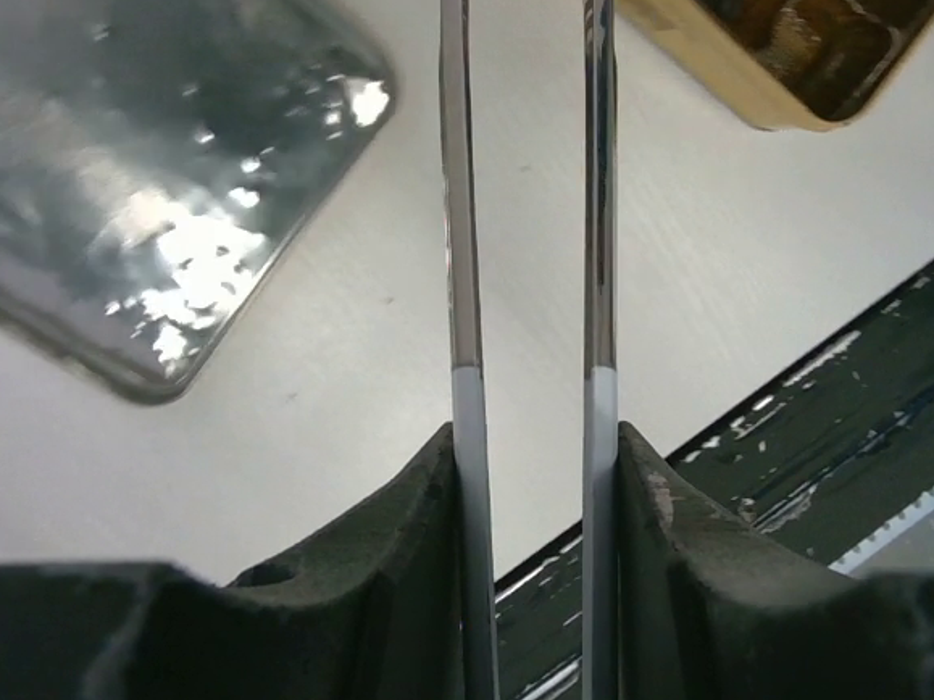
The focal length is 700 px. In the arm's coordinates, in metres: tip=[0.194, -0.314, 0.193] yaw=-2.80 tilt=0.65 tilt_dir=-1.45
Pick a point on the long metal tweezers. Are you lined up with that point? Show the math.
Long metal tweezers: pixel (468, 420)
Going straight down, the gripper lands at: (479, 295)
Offset right in the picture ≈ -0.015 m
Offset up in the picture ≈ 0.011 m (measured in the arm's xy plane; from this camera angle, the point appears below the landing spot)
Picture right, in the arm's axes = (cos(yaw), sin(yaw)) = (cos(-2.80), sin(-2.80)) = (-0.942, -0.335)
Picture up, in the arm's axes = (-sin(yaw), cos(yaw)) = (0.335, -0.942)
Move = offset right * picture right + offset up * picture up = -0.015 * (-0.942, -0.335) + 0.011 * (0.335, -0.942) = (0.018, -0.005) m
New position = tip + move = (0.194, -0.314) + (0.018, -0.005) = (0.212, -0.319) m
Length of the move = sqrt(0.018^2 + (-0.005)^2) = 0.019 m
Lined up (within 0.02 m)? 0.019 < 0.02, so yes
